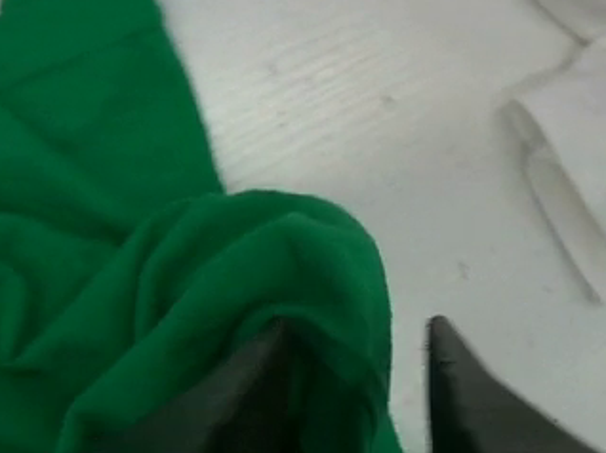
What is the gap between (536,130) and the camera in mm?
264

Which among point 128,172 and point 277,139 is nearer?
point 128,172

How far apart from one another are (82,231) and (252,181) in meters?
0.057

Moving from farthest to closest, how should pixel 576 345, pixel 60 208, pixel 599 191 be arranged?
pixel 576 345
pixel 599 191
pixel 60 208

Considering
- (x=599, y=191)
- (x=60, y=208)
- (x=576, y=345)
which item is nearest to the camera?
(x=60, y=208)

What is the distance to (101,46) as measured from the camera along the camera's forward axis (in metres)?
0.231

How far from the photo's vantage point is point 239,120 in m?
0.250

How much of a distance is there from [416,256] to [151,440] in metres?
0.182

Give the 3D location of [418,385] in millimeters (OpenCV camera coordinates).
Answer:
(40, 56, 256)

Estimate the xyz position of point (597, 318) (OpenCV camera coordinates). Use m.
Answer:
(0.114, 0.036, 0.275)

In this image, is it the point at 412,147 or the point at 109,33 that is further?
the point at 412,147

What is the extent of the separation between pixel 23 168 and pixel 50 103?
24 millimetres

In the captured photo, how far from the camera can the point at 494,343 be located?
0.264m

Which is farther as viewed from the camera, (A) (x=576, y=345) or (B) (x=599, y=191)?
(A) (x=576, y=345)

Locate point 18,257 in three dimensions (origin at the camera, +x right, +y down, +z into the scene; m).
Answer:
(-0.074, 0.008, 0.204)

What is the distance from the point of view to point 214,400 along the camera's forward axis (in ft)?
0.337

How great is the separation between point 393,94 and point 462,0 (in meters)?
0.046

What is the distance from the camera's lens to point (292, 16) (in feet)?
0.842

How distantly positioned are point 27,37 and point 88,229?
6.0cm

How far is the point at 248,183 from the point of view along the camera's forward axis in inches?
9.79

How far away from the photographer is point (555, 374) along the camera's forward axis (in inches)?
10.61

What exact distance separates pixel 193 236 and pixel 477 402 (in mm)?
104

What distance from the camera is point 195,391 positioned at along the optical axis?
0.357 feet
